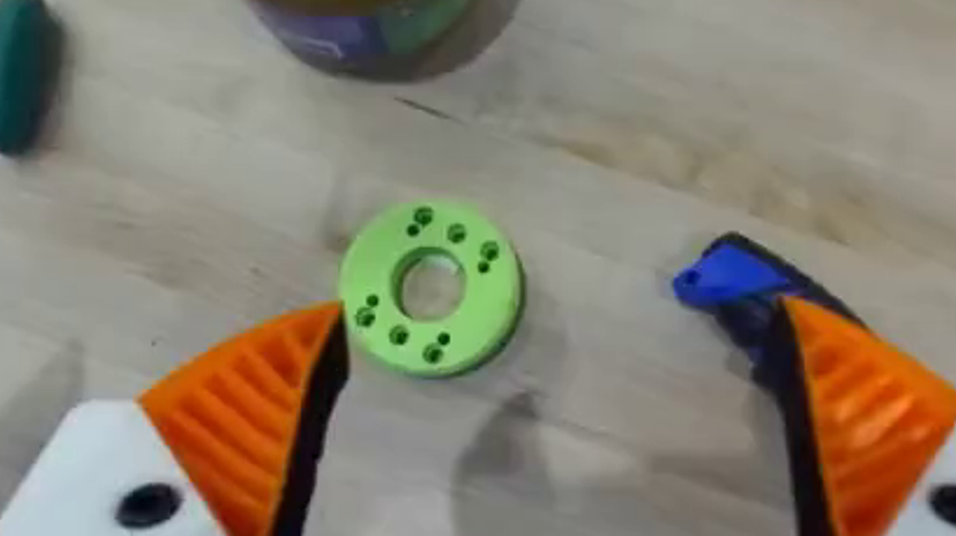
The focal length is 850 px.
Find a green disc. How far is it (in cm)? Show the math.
Location: (444, 346)
Edges: (341, 288), (521, 288)
Apparent span = 521 - 341 = 180 px
Real span ≈ 8.8 cm
Depth = focal length × real span / apparent span = 850 × 8.8 / 180 = 41.6 cm
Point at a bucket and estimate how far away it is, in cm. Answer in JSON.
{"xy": [355, 29], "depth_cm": 39.9}
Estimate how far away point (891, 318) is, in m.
0.427
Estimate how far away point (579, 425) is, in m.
0.420
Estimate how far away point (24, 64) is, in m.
0.449
